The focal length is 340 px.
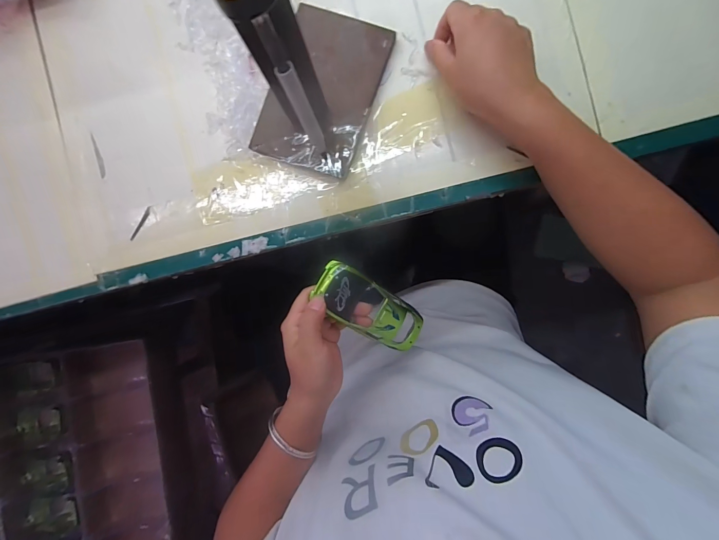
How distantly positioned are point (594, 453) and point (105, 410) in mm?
753

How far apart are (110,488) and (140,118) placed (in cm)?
66.3

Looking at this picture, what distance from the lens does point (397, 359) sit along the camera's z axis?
0.414m

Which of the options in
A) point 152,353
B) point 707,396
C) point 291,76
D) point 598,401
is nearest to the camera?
point 291,76

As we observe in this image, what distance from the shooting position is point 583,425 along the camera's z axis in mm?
245

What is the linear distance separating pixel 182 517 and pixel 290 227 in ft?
1.956

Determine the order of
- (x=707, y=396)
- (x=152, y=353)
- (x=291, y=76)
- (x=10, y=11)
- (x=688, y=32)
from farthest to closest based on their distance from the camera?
(x=152, y=353), (x=10, y=11), (x=688, y=32), (x=707, y=396), (x=291, y=76)

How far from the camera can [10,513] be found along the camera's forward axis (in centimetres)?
59.9

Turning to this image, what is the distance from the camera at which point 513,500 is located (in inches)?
8.62

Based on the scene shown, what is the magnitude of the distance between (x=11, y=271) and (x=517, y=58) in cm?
55.4

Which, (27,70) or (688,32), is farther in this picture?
(27,70)

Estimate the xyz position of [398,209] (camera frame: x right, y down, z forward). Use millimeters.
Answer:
(39, -60, 331)

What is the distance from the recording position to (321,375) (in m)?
0.301

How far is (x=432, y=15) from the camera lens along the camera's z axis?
1.065ft

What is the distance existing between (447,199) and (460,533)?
0.264 m

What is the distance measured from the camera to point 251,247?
34.5 centimetres

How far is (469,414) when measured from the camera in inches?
11.42

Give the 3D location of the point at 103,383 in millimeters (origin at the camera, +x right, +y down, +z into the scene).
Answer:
(-476, 211, 625)

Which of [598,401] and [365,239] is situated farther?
[365,239]

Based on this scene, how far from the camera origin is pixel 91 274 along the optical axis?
0.360m

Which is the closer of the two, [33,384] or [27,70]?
[27,70]

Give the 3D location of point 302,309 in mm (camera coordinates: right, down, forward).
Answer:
(-53, 37, 314)

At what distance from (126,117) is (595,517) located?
20.09 inches
